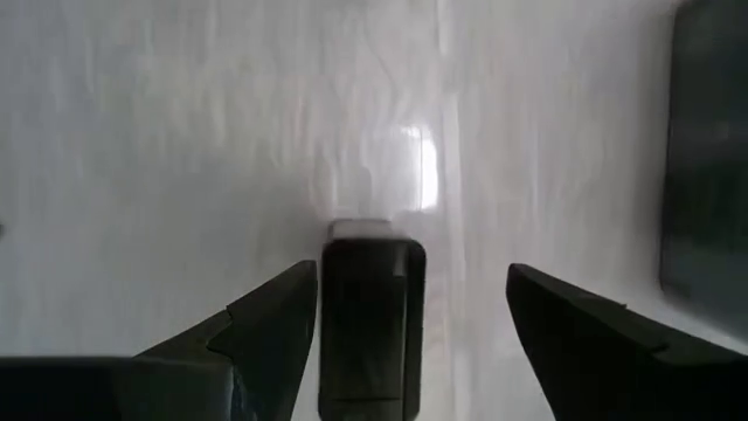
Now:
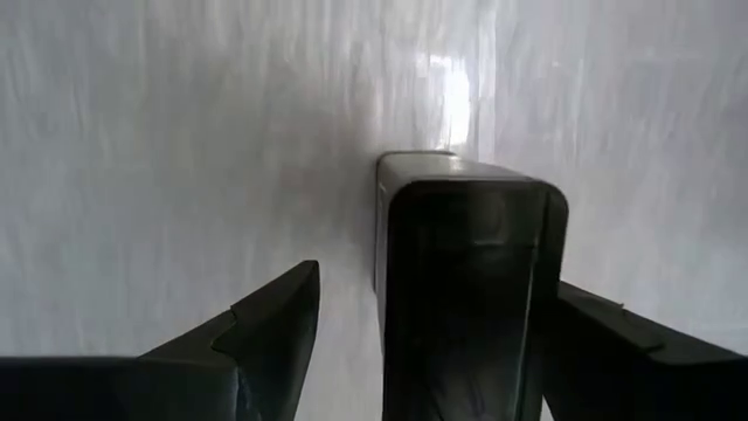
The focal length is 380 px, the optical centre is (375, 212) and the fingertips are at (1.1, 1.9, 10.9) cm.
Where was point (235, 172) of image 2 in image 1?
[224, 236]
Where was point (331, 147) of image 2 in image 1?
[297, 216]
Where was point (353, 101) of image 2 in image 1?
[316, 181]
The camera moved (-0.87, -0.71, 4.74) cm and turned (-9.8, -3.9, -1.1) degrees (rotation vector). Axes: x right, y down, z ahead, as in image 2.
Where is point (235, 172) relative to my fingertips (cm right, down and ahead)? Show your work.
Same point in image 1: (224, 236)
Lens distortion: small
Corrected for the turn = (224, 236) rotated by (9.8, 3.9, 1.1) degrees = (253, 168)
Shift in x = 253 - 235 = 18 px
Pixels from centre = 253 - 375 = -122 px
Depth = (focal length × move right - pixels from centre × move ahead) / shift = (380 × (-0.87) - (-122) × 4.74) / 18 = (-330.6 - (-578.28)) / 18 = 247.68 / 18 = 13.8 cm
Right of the camera = (x - centre x) × depth / focal length = (235 - 375) × 13.8 / 380 = -5.1 cm
Down from the camera = (y - centre y) × depth / focal length = (172 - 212) × 13.8 / 380 = -1.5 cm
From the fingertips = (right, down, depth) - fingertips = (-5.1, -1.5, 13.8) - (1.1, 1.9, 10.9) = (-6.2, -3.4, 2.9) cm
Would the fingertips close on that exact spot? no
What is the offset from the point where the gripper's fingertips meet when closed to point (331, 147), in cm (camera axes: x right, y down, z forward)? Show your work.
Same point in image 1: (297, 216)
Lens distortion: small
Corrected for the turn = (297, 216) rotated by (9.8, 3.9, 1.1) degrees = (323, 150)
Shift in x = 323 - 331 = -8 px, too small to triangulate
Depth by eye ≈ 13.7 cm
Right of the camera = (x - centre x) × depth / focal length = (331 - 375) × 13.7 / 380 = -1.6 cm
Down from the camera = (y - centre y) × depth / focal length = (147 - 212) × 13.7 / 380 = -2.3 cm
From the fingertips = (right, down, depth) - fingertips = (-1.6, -2.3, 13.7) - (1.1, 1.9, 10.9) = (-2.7, -4.2, 2.8) cm
Would the fingertips close on that exact spot? no
